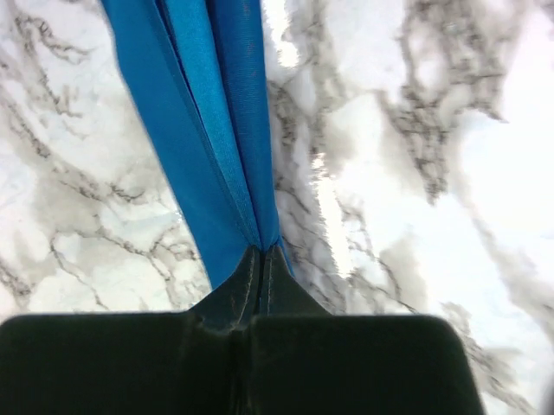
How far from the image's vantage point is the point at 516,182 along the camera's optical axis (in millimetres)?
198

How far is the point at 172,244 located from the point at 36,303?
0.335ft

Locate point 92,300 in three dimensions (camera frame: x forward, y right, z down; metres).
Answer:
(0.219, -0.122, 0.059)

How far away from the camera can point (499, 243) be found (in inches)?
8.28

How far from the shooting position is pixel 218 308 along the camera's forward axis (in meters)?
0.081

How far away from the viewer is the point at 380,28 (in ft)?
0.559

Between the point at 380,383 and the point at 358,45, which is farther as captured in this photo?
the point at 358,45

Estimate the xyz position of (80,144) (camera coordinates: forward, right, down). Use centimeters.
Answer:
(18.7, -11.0, -3.6)

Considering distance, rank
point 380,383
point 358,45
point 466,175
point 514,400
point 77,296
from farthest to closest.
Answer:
point 514,400
point 77,296
point 466,175
point 358,45
point 380,383

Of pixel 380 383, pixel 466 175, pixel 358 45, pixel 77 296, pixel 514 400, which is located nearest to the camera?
pixel 380 383

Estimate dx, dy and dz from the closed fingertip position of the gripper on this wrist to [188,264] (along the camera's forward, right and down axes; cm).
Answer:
(6.3, -5.1, 1.5)

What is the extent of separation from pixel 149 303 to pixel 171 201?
0.073m

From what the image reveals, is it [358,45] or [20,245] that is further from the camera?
[20,245]

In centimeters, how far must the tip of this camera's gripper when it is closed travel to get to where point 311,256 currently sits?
6.8

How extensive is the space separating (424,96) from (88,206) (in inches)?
7.86

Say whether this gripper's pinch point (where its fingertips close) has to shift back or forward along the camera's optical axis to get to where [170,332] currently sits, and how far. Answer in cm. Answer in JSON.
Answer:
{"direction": "back", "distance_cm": 11.6}

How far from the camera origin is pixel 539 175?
0.644 ft

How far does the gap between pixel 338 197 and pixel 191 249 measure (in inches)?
3.69

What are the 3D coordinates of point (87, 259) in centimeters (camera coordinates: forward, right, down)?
(21.0, -11.9, 3.1)

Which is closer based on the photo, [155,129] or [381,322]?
[381,322]

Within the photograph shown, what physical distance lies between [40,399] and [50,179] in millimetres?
200

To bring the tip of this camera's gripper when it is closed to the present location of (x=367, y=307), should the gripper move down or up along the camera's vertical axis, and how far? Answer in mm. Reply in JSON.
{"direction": "down", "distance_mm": 45}

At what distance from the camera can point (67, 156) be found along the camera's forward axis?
0.619 ft

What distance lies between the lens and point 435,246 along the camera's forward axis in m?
0.210

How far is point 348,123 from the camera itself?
7.30 inches

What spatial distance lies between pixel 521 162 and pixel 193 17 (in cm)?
19.0

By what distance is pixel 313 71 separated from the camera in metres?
0.176
